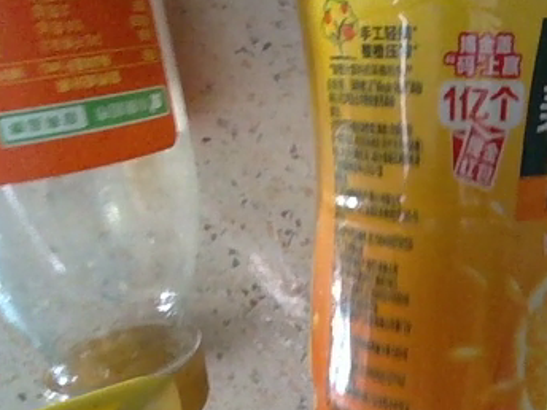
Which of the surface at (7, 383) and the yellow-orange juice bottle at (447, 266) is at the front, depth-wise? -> The yellow-orange juice bottle at (447, 266).
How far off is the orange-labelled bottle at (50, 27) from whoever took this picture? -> 0.127 m.
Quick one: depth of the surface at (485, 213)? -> 0.105 m.
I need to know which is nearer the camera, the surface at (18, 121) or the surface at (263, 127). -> The surface at (18, 121).
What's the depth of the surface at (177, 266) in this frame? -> 0.168 m.
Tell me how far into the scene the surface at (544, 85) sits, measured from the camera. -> 0.100 m.
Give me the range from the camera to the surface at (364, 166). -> 0.111 m.
